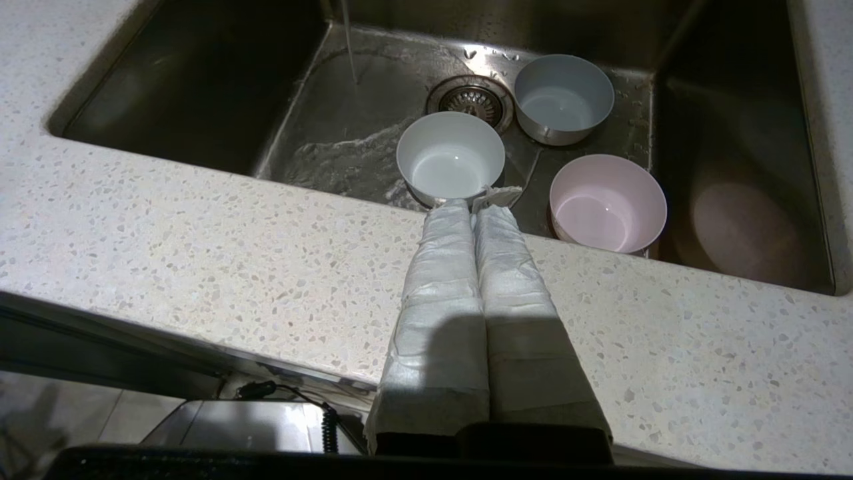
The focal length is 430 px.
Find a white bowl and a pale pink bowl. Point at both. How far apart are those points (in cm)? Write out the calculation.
White bowl: pixel (451, 155), depth: about 53.4 cm
Pale pink bowl: pixel (608, 201), depth: about 52.6 cm
Offset across the image: about 20.2 cm
Depth offset = 53.4 - 52.6 = 0.8 cm
Straight-line distance = sqrt(offset across the image^2 + depth offset^2) = sqrt(20.2^2 + 0.8^2) = 20.2 cm
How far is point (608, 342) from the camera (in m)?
0.21
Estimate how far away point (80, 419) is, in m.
1.04
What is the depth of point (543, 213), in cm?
52.3
